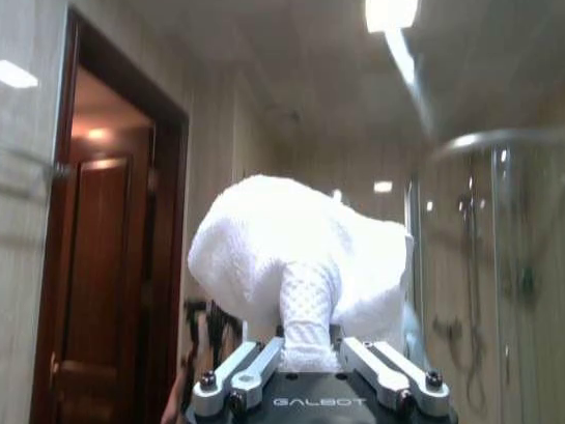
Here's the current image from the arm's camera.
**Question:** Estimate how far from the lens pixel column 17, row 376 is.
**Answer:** 41.2 inches

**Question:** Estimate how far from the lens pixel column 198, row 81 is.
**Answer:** 81.0 inches

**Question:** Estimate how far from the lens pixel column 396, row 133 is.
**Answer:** 101.5 inches

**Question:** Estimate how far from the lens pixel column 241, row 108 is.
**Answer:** 81.3 inches

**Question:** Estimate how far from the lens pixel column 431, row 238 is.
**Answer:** 87.4 inches

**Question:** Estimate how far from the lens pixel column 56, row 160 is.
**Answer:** 47.3 inches

